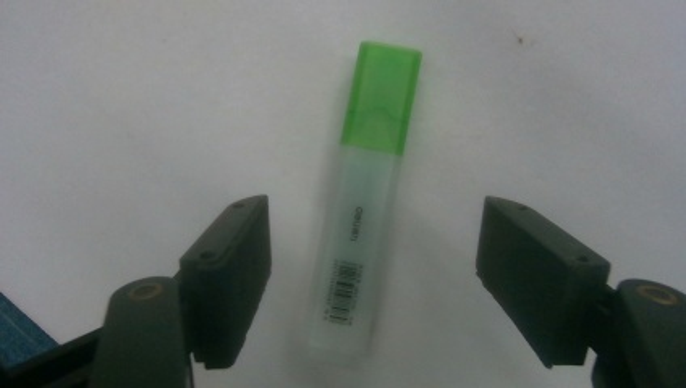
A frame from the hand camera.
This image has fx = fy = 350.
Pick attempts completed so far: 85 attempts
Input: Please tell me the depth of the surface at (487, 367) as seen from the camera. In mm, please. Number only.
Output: 147
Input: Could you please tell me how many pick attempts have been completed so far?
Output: 85 attempts
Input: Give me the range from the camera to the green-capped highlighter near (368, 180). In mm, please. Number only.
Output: 131
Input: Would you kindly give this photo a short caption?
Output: Slim green-ended case between gripper fingers
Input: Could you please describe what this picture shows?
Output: A slim, translucent plastic object with a green end and a barcode lies on a pale surface between two dark gripper fingers.
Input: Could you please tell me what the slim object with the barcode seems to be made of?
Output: It seems to be made of translucent plastic.
